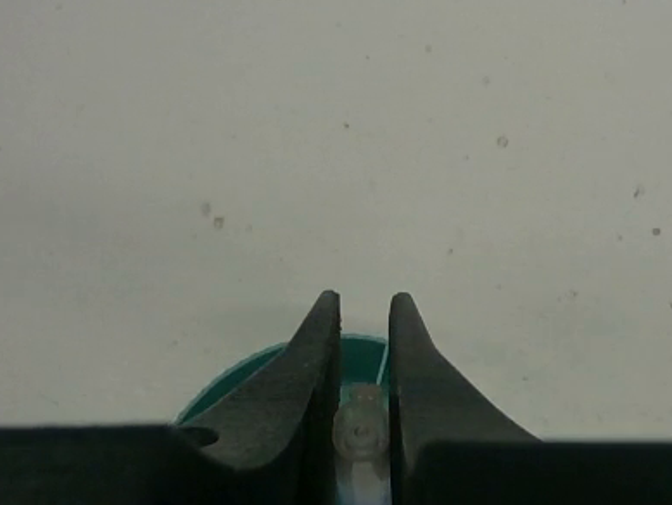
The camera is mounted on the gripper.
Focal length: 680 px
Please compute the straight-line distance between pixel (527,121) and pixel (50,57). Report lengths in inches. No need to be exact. About 12 inches.
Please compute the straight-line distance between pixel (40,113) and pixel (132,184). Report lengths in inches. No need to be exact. About 3 inches.
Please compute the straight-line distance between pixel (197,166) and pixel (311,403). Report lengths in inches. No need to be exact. About 13 inches.
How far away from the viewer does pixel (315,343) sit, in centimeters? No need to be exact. I'd say 12 centimeters.
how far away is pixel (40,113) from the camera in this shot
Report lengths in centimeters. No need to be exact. Approximately 42 centimeters.
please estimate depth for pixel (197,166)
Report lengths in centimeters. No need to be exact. Close to 41 centimeters.
